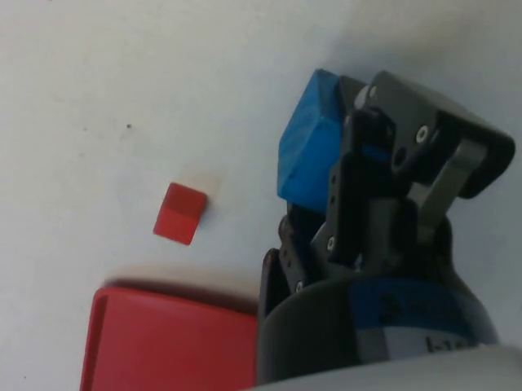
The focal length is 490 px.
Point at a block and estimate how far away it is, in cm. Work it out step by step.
Location: (182, 209)
Opposite edges: (171, 239), (190, 188)
Apparent size = √((190 − 171)² + (239 − 188)²) = 54 px
True size ≈ 3.9 cm
Depth = focal length × true size ÷ apparent size = 490 × 3.9 ÷ 54 = 35.4 cm
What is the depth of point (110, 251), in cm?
42.0
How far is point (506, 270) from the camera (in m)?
0.39
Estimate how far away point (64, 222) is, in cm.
40.2
